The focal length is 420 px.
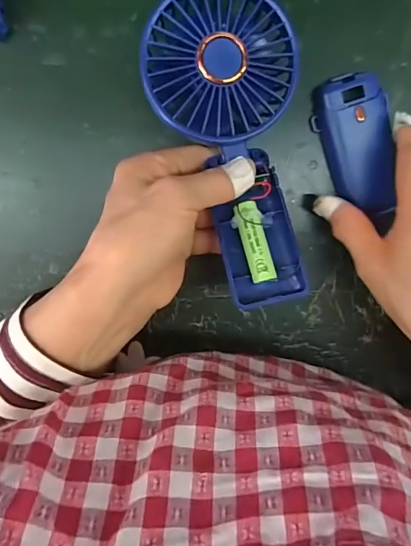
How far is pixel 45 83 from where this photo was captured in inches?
10.22

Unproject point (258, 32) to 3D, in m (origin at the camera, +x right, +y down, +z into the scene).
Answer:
(0.030, -0.134, 0.225)

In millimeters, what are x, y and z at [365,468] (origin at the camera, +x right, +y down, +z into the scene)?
(61, 74, 168)

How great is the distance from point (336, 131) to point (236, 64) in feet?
0.281

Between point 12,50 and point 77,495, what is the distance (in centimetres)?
25.2

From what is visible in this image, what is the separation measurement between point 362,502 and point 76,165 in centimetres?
23.7

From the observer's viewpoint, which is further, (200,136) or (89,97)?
(89,97)

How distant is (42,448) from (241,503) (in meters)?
0.082

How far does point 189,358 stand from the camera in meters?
0.242

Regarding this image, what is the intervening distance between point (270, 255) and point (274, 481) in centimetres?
12.3

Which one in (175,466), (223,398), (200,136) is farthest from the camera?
(200,136)

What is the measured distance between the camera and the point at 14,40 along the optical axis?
0.253 meters

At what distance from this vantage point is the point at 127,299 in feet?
0.704

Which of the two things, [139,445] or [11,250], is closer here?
[139,445]

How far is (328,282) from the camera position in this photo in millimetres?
303

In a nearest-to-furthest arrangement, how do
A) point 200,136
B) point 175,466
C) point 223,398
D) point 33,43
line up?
point 175,466, point 223,398, point 200,136, point 33,43

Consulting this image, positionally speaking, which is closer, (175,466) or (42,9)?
(175,466)

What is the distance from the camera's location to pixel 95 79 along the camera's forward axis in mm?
262

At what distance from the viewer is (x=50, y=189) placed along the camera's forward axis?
0.898 feet

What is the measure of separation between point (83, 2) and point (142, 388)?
0.763ft

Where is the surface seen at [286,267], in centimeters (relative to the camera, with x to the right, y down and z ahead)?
(4.9, -0.4, 25.2)

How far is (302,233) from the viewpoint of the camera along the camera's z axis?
29.5 cm

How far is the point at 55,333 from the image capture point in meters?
0.212
